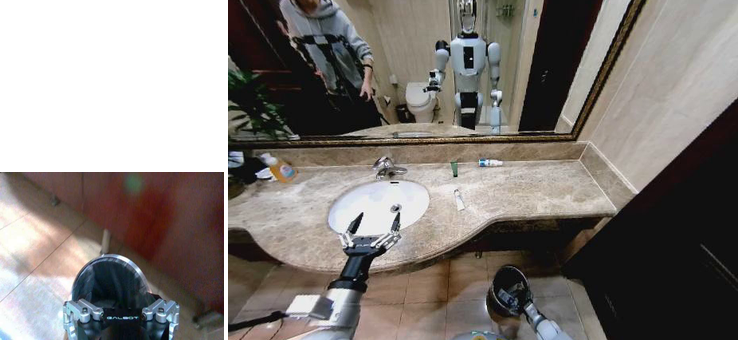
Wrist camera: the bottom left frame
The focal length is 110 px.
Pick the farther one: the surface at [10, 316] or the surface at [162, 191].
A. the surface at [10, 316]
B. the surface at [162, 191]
A
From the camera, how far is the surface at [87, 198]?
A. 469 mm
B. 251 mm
A
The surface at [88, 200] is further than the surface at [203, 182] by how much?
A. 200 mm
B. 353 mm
A
